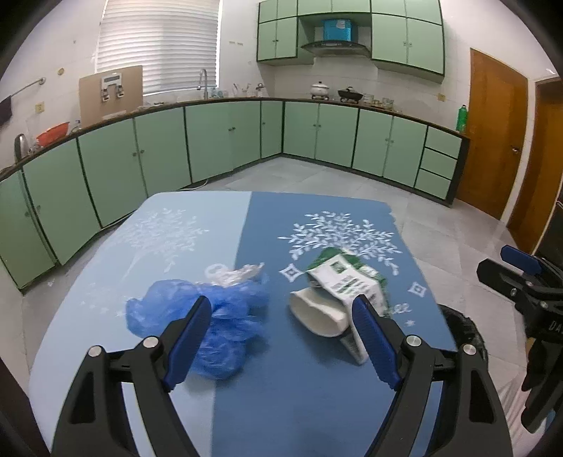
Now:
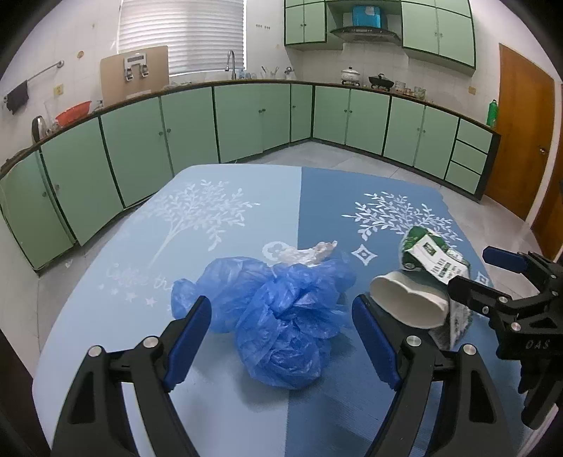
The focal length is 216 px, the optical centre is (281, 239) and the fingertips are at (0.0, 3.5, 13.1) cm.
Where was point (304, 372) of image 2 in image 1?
[221, 365]
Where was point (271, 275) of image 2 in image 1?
[198, 293]
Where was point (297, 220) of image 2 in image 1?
[237, 244]
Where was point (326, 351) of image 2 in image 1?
[239, 350]
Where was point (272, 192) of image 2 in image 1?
[221, 218]
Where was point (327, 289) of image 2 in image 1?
[237, 304]
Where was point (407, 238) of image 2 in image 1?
[316, 258]
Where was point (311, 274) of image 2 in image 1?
[224, 293]
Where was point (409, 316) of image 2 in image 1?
[317, 326]
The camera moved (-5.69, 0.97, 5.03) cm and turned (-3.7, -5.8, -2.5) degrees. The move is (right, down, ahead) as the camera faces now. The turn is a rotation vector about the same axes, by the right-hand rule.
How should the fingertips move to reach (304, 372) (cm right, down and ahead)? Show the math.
Same point in image 1: (221, 365)
Lens distortion: too large to triangulate
Depth ≈ 11.6 cm
Right of the camera ≈ 1.4 cm
Down from the camera ≈ 8.3 cm
From the fingertips = (right, down, depth) − fingertips = (1.4, 8.3, 11.6) − (0.0, 3.5, 13.1) = (1.4, 4.8, -1.5) cm
Would closing now pinch that exact spot? no
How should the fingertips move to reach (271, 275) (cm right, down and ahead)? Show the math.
Same point in image 1: (198, 293)
Lens distortion: too large to triangulate
Depth ≈ 13.3 cm
Right of the camera = (x − centre x) × depth / focal length = (271 − 281) × 13.3 / 216 = -0.6 cm
Down from the camera = (y − centre y) × depth / focal length = (275 − 239) × 13.3 / 216 = 2.2 cm
From the fingertips = (right, down, depth) − fingertips = (-0.6, 2.2, 13.3) − (0.0, 3.5, 13.1) = (-0.6, -1.3, 0.2) cm
Would closing now pinch that exact spot? maybe
